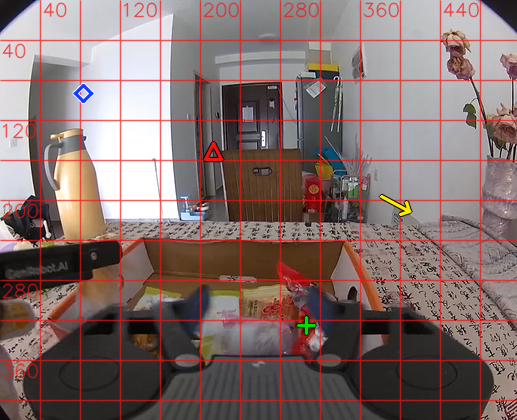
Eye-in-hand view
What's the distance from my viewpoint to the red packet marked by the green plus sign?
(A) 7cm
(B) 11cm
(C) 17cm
(C)
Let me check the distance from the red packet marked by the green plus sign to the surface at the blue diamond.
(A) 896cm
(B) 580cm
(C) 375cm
(C)
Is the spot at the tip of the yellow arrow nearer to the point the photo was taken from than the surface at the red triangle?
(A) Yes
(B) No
(A)
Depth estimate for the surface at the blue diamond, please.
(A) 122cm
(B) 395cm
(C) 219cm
(C)
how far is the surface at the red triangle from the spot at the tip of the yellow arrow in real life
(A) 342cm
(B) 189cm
(A)
